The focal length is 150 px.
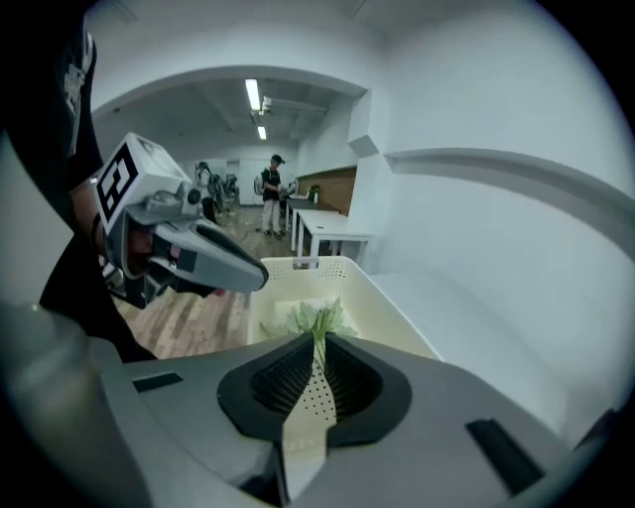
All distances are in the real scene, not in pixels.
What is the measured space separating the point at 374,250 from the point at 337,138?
1900 millimetres

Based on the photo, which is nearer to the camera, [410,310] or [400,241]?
[410,310]

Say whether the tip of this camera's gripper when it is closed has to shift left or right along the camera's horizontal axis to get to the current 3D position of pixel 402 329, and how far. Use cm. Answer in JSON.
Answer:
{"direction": "right", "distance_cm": 16.4}

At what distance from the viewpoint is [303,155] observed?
3908 millimetres

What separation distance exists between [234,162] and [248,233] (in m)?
3.182

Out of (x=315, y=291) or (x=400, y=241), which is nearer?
(x=315, y=291)

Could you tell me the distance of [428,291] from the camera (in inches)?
22.38

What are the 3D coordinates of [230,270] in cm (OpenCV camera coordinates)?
(-7.1, 1.3, 11.4)

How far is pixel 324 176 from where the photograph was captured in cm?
280.0

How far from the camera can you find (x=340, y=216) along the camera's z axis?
1813 millimetres

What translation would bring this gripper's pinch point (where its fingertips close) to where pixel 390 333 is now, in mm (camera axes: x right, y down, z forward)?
(155, 105, 154)

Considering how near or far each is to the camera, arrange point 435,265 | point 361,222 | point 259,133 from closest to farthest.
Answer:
1. point 435,265
2. point 361,222
3. point 259,133

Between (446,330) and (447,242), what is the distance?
0.682 meters

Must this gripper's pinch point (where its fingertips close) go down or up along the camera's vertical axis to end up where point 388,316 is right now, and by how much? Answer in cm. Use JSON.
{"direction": "down", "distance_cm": 7.2}

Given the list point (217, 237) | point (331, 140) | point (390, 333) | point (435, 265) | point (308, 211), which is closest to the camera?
point (217, 237)

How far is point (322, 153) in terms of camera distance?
258.6 cm

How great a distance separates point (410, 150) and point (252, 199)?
4.948 m

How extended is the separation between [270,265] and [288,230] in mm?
2828

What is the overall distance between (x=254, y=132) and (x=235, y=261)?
5.669 meters

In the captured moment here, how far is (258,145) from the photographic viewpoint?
4.019 metres

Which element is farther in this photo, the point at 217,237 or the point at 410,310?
the point at 410,310

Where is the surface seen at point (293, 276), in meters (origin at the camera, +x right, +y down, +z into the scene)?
(-0.062, 0.059, 0.399)

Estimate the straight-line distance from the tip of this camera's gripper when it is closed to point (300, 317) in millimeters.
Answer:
206

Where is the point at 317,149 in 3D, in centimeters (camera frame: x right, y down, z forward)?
(2.3, -230.4, 288.8)

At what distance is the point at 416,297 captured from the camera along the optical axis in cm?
52.0

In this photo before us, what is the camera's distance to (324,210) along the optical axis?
207.2 cm

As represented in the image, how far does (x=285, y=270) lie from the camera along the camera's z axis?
1.262ft
